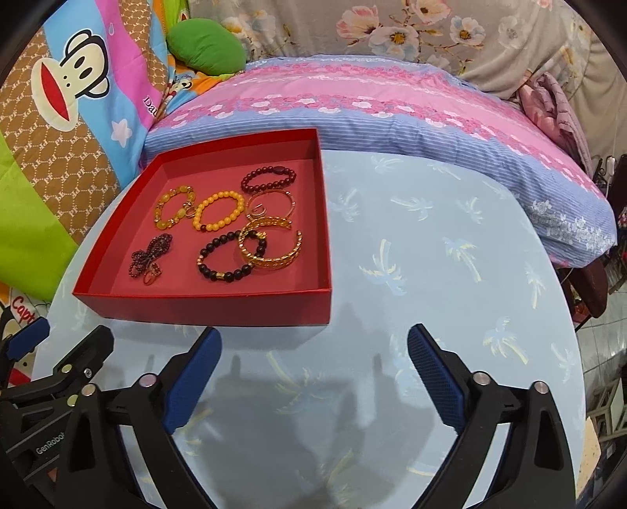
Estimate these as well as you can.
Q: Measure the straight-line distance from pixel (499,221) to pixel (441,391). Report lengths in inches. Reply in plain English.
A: approx 10.6 in
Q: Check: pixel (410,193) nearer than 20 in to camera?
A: Yes
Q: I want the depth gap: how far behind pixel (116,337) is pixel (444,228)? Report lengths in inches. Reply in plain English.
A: Something like 2.5 in.
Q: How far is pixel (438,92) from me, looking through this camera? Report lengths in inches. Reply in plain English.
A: The camera is 20.5 in from pixel (438,92).
